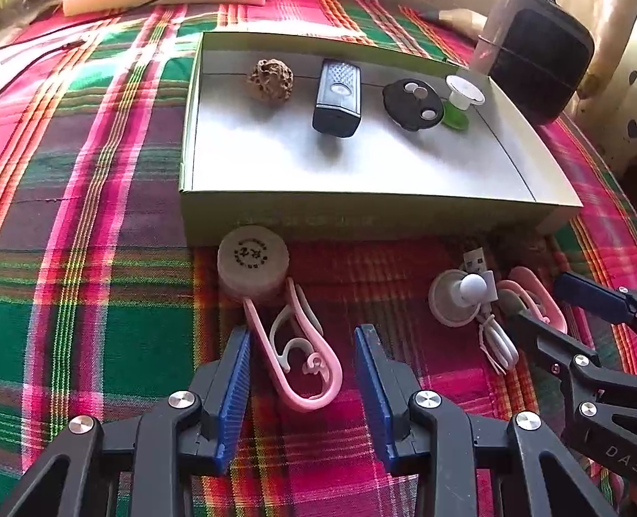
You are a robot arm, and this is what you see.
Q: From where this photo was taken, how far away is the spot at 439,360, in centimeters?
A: 14.2 centimeters or so.
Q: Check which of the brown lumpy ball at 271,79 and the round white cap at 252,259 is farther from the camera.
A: The brown lumpy ball is the more distant one.
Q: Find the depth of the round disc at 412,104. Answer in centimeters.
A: About 21.0 centimeters.
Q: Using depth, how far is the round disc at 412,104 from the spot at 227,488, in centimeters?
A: About 23.7 centimeters, straight-line.
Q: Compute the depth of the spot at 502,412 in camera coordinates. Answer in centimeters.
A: I'd say 13.4 centimeters.
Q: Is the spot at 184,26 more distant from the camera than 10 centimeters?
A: Yes
